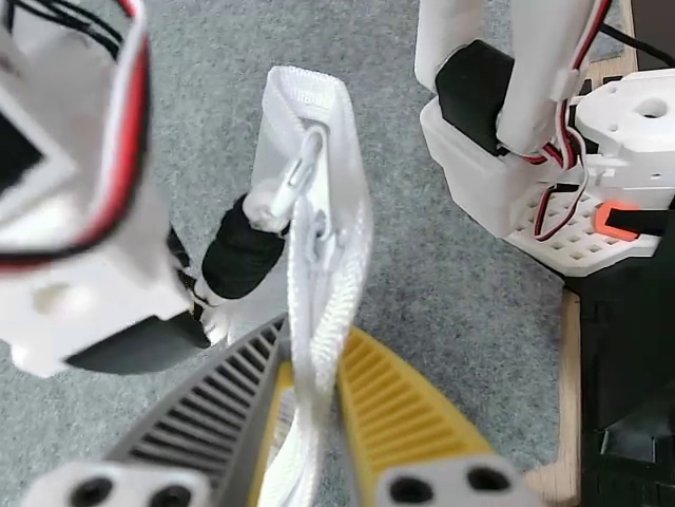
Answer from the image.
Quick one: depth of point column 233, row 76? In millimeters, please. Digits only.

418

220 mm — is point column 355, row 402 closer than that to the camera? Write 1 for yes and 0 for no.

1

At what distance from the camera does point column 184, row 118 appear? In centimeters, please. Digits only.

42.4

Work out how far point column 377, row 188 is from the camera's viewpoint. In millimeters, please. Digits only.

323

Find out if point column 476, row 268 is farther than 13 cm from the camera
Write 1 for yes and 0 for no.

1

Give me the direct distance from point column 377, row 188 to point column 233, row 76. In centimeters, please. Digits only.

18.4

